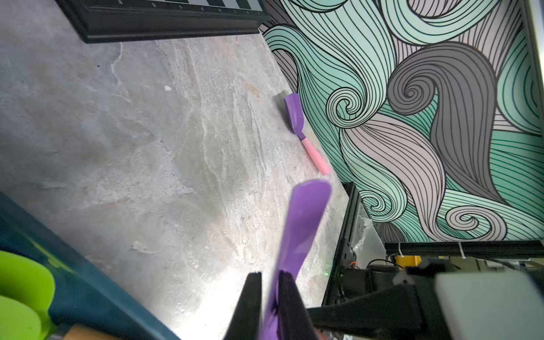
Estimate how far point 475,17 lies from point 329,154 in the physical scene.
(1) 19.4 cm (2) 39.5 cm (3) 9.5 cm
(2) 39.5 cm
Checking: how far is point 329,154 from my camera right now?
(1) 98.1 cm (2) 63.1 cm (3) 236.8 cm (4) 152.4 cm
(2) 63.1 cm
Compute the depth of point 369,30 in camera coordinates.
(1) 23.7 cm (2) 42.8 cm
(2) 42.8 cm
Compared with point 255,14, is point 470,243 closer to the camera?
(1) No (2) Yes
(1) No
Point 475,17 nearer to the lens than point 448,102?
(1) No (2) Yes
(2) Yes
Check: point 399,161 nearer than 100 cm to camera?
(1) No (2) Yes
(2) Yes
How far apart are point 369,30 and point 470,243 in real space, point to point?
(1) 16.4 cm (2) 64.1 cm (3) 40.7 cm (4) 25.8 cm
(2) 64.1 cm
